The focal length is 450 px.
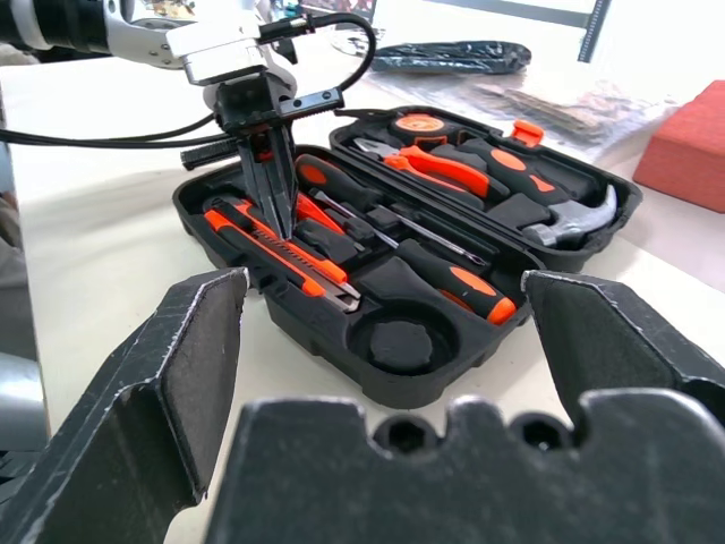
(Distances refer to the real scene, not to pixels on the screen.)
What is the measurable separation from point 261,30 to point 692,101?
447mm

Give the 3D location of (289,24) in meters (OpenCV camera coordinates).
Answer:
(-0.041, -0.141, 0.256)

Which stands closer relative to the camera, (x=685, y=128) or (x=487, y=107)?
(x=685, y=128)

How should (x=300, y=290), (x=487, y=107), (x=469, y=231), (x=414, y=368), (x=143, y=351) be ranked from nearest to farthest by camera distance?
(x=143, y=351) → (x=414, y=368) → (x=300, y=290) → (x=469, y=231) → (x=487, y=107)

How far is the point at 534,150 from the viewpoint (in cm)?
39.5

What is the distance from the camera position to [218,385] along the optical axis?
0.078m

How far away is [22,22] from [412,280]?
296mm

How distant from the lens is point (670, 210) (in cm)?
38.6

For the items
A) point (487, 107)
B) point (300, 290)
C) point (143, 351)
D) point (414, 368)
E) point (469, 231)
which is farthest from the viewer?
point (487, 107)

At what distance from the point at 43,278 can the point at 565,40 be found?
106.6 centimetres

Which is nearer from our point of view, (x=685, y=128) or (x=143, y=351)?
(x=143, y=351)

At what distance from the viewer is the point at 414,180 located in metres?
0.342

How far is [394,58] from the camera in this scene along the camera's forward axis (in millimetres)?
619

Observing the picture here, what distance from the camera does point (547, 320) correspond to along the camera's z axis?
0.307ft

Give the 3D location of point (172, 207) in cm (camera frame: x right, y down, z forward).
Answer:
(-15.0, -4.9, 35.6)

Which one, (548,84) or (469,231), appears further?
(548,84)

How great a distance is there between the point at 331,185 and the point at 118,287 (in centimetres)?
16.5

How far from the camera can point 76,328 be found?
254 mm

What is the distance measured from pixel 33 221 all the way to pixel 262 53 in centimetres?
23.2

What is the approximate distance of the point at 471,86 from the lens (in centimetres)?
57.3

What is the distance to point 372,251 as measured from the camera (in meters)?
0.298

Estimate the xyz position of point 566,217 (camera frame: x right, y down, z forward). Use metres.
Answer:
(0.147, -0.037, 0.320)

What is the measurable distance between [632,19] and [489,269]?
2.837 ft
